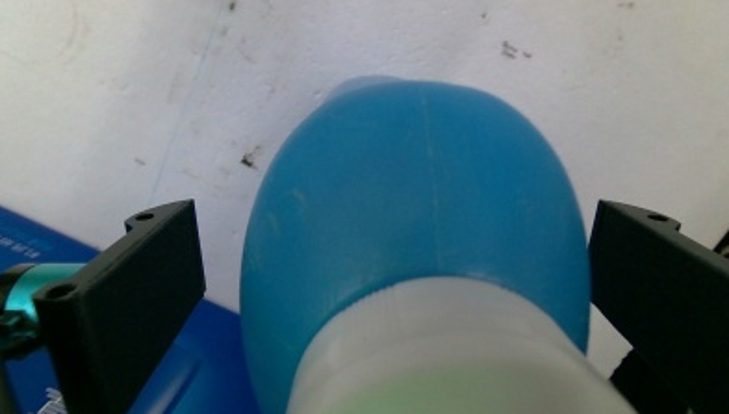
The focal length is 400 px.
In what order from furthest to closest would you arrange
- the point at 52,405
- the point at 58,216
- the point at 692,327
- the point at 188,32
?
the point at 58,216 > the point at 188,32 > the point at 52,405 > the point at 692,327

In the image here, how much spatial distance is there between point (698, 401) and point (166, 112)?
22.4cm

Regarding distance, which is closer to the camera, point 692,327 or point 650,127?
point 692,327

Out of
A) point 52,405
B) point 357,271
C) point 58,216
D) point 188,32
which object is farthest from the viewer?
point 58,216

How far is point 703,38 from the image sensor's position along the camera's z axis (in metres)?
0.201

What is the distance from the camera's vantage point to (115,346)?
66 millimetres

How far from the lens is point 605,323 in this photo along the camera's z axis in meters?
0.243

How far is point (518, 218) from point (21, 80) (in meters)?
0.251

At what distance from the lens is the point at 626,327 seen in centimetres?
8.7

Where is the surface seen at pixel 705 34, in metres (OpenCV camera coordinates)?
(0.168, -0.085, 0.200)

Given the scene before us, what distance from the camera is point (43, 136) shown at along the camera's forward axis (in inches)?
8.10

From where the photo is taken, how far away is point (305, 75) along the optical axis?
201 mm

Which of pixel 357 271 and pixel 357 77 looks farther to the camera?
pixel 357 77

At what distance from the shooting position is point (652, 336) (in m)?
0.081

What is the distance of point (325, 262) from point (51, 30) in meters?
0.226

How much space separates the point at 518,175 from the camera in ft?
0.173

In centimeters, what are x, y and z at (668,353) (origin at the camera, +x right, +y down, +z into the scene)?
(5.8, 2.8, 7.7)

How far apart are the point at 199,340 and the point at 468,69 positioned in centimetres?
19.3

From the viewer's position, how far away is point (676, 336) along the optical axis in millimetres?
75

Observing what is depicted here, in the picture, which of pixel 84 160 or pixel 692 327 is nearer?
pixel 692 327

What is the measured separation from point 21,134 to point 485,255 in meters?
0.254

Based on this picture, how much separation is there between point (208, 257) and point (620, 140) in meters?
0.232

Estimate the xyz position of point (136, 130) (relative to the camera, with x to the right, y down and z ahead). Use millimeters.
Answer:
(-119, -40, 206)
